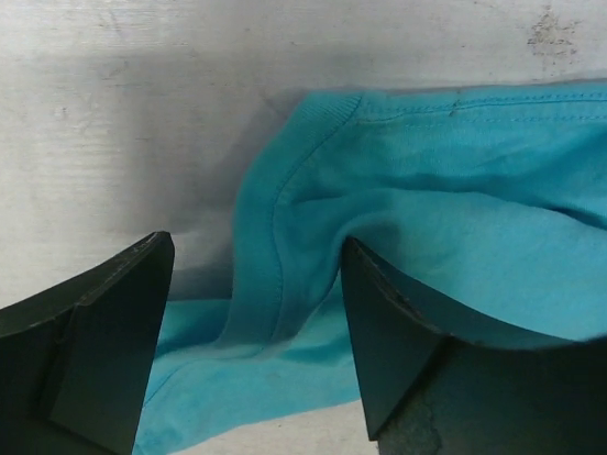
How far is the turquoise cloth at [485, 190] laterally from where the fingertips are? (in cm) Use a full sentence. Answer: The lateral shift required before the jaws line up with the turquoise cloth is 8.0 centimetres right.
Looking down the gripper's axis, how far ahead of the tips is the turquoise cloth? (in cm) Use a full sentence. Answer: Moving straight along its axis, the tool tip reaches the level of the turquoise cloth after 1.6 centimetres.
